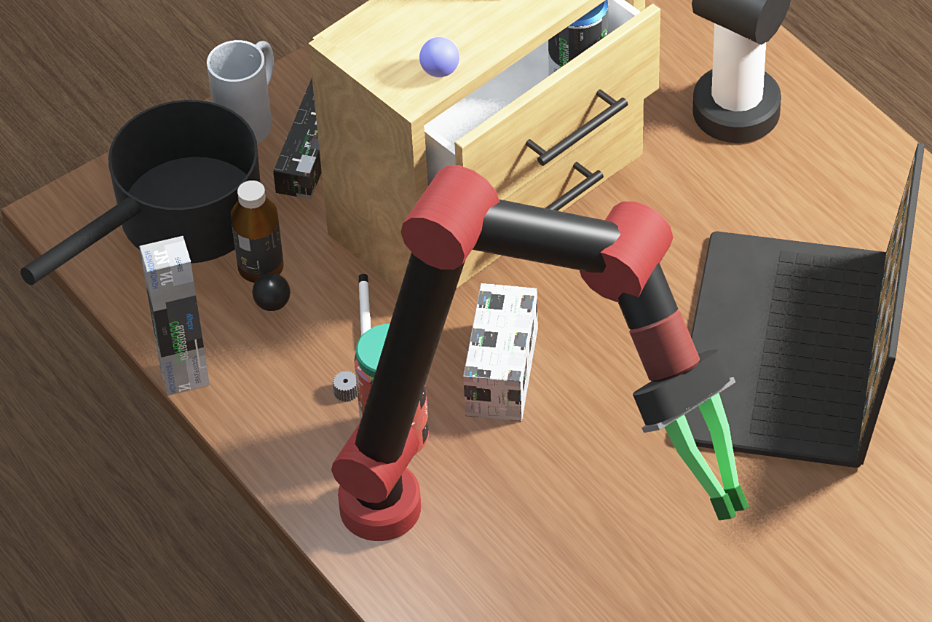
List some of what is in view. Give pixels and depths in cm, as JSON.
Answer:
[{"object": "ball", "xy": [271, 292], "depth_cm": 345.7}, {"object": "laptop", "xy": [804, 338], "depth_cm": 342.1}]

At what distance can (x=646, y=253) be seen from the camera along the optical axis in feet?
9.623

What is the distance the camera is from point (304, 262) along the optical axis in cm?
353.3

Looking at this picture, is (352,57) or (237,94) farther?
(237,94)

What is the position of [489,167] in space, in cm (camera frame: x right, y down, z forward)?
(2.5, -15.2, 330.5)

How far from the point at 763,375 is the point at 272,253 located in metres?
0.567

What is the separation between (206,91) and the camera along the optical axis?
5.029 meters

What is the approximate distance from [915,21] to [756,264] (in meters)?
1.690

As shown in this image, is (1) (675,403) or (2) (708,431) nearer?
(1) (675,403)

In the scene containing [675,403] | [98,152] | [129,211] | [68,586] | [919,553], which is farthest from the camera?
[98,152]

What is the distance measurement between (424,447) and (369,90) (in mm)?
393

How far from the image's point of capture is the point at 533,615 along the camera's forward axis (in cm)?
321.3

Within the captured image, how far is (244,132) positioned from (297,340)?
0.266 m

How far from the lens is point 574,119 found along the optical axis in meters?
3.373

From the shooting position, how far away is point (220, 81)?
357.3cm

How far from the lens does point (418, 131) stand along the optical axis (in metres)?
3.261

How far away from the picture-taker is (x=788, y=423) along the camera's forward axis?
3.346 m

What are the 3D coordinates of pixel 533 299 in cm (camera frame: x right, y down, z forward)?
(7.4, -1.2, 339.4)
